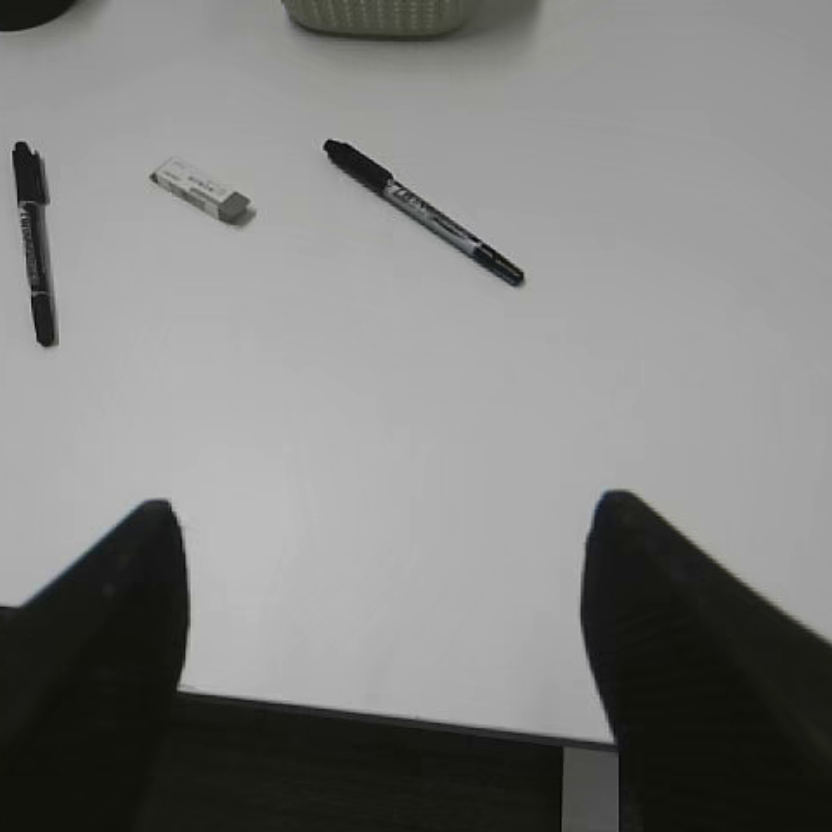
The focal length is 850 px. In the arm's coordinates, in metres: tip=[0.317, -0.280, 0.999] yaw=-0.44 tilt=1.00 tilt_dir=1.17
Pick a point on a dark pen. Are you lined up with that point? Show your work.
Dark pen: at (33, 198)
Spot straight below the gripper: (426, 789)
Error right in the picture ≈ -0.198 m
Error up in the picture ≈ 0.291 m
Picture right, in the arm's axes = (cos(yaw), sin(yaw)) = (cos(-0.44), sin(-0.44)) = (0.905, -0.426)
Picture up, in the arm's axes = (-sin(yaw), cos(yaw)) = (0.426, 0.905)
Move = error right × picture right + error up × picture up = -0.198 × (0.905, -0.426) + 0.291 × (0.426, 0.905) = (-0.055, 0.348) m
Target = tip + move = (0.317, -0.280) + (-0.055, 0.348) = (0.262, 0.068) m
Length of the move = √((-0.055)² + 0.348²) = 0.352 m
Lined up (within 0.02 m)? 0.352 ≥ 0.02, so no
